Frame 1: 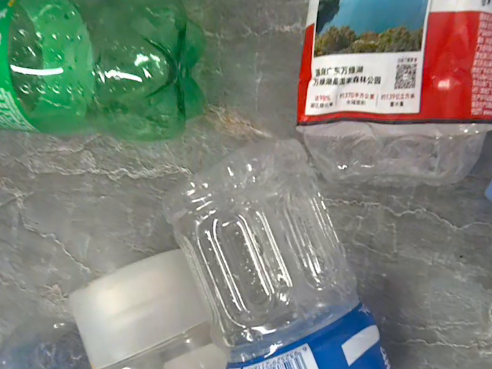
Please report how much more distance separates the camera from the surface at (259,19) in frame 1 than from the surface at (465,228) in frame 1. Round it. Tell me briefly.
by 3 centimetres
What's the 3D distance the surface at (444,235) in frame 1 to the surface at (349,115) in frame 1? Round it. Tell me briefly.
7 centimetres
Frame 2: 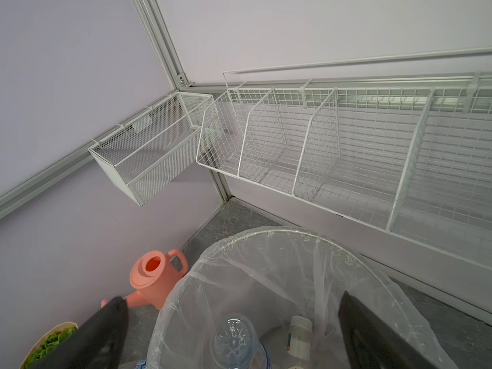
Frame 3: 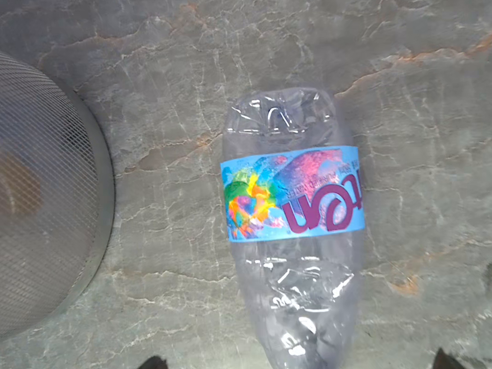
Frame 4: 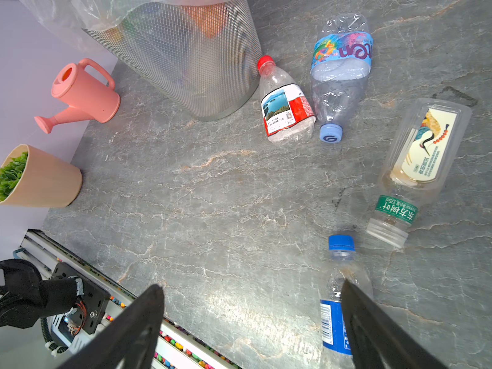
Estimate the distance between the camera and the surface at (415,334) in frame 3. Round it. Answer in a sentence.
Its depth is about 20 centimetres.
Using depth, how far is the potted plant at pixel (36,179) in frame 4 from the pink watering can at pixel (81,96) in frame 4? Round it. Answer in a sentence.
It's about 21 centimetres.
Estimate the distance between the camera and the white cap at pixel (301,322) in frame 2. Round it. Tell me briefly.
Close to 36 centimetres.
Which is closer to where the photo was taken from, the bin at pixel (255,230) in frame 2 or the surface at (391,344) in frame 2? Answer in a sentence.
The surface at (391,344) in frame 2 is nearer the lens.
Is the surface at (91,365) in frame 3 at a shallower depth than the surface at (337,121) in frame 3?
No
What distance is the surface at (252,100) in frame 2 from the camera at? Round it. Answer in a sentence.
It's 45 centimetres away.
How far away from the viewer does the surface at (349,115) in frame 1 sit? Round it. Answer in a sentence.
I'd estimate 19 centimetres.
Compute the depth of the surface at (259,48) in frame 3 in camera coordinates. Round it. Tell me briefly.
Depth: 24 centimetres.
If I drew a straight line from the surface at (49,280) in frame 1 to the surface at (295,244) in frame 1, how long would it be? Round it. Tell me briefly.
Approximately 16 centimetres.
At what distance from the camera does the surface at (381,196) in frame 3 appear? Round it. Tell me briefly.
21 centimetres, roughly.
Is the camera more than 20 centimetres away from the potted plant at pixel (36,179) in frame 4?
Yes
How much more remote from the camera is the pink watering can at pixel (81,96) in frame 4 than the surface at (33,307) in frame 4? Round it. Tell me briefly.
18 centimetres more distance.
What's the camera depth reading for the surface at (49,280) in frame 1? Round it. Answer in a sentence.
That's 26 centimetres.
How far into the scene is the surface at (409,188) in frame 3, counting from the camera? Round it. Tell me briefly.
20 centimetres from the camera.
